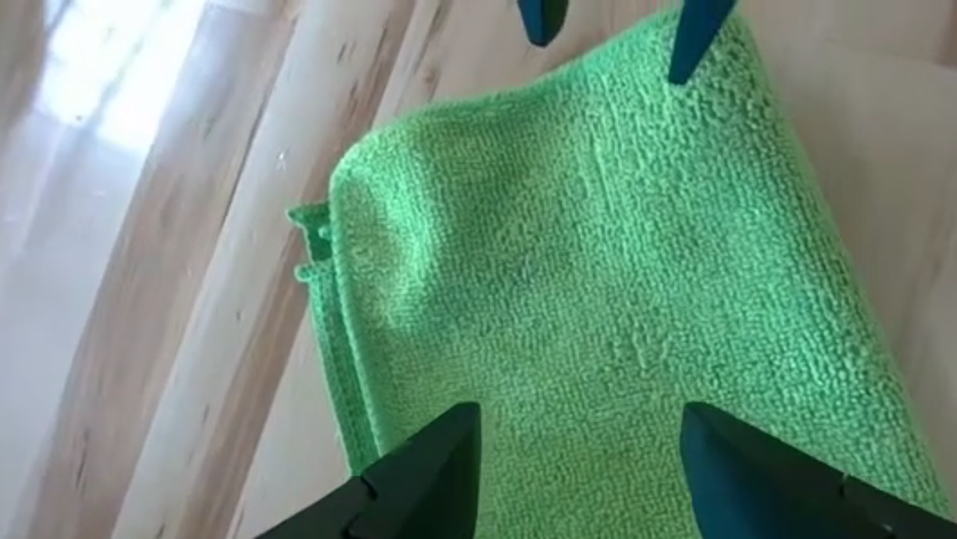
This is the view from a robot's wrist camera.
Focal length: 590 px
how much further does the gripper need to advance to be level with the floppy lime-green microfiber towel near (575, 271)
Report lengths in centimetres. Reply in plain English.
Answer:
Looks like 6.7cm.
